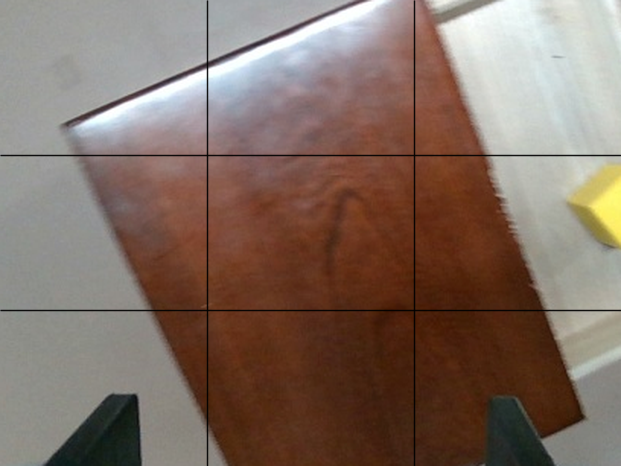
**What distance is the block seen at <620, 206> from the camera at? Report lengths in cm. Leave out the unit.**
44.7

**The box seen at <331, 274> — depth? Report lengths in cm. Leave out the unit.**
41.3

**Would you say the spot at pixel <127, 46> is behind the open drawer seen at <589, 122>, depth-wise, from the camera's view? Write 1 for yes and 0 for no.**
1

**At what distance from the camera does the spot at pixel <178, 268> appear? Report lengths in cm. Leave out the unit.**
41.4

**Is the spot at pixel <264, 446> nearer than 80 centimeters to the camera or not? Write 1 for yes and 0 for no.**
1

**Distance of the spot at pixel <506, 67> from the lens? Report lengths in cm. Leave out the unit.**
46.9

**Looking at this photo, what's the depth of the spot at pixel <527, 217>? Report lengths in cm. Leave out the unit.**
49.5

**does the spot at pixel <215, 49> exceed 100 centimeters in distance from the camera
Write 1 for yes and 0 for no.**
0

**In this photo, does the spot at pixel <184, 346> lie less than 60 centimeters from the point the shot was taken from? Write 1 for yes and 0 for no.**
1

